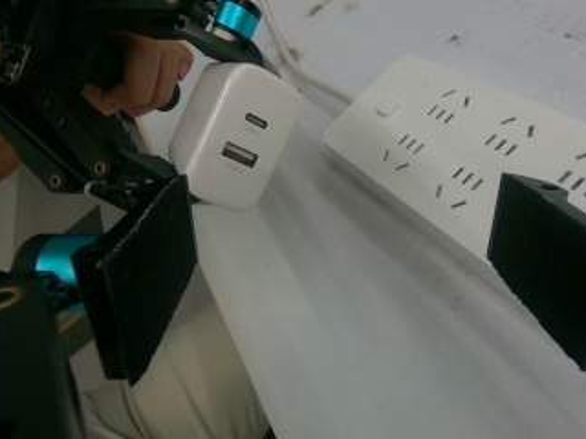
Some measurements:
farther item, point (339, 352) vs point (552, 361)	Point (339, 352)
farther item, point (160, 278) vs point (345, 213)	Point (345, 213)
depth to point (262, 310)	26.6 centimetres
